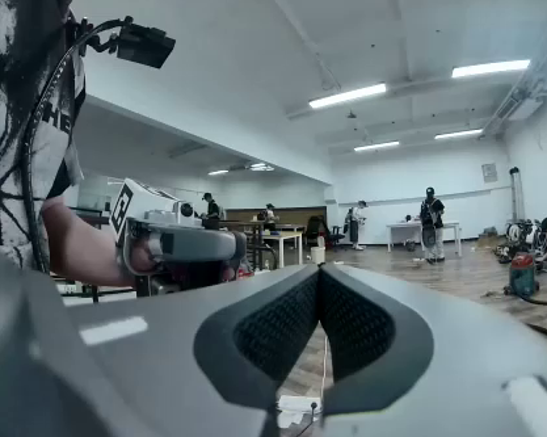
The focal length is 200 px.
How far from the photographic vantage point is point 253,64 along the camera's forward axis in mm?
2914

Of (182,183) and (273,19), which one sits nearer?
(273,19)

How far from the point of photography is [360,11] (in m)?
1.55

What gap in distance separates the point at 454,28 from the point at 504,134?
13.274 ft

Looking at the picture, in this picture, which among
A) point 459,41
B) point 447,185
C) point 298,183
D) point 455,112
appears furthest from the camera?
point 298,183

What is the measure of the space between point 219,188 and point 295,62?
5.06 meters

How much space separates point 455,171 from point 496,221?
1859 millimetres

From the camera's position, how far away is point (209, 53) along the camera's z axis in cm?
261.3

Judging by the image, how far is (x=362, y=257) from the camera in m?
4.66

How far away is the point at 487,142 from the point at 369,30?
4884mm

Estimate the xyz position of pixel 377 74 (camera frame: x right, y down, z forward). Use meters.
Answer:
(1.772, -2.538, 2.606)

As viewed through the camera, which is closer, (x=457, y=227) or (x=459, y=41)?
(x=459, y=41)

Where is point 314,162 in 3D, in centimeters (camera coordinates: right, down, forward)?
(110.1, -154.8, 529.4)

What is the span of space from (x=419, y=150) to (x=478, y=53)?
3427mm

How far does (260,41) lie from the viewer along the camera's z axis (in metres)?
2.38

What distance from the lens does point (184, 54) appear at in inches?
93.73

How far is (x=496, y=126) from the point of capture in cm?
258.3

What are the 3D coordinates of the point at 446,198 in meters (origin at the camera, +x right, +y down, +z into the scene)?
(4.783, -0.317, 4.282)

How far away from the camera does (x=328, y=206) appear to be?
6505 mm

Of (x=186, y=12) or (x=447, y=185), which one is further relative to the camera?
(x=447, y=185)

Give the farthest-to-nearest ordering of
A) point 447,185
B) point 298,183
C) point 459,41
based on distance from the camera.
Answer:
point 298,183 → point 447,185 → point 459,41

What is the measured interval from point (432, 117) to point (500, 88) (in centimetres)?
178.9

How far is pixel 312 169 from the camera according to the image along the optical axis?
5279 mm
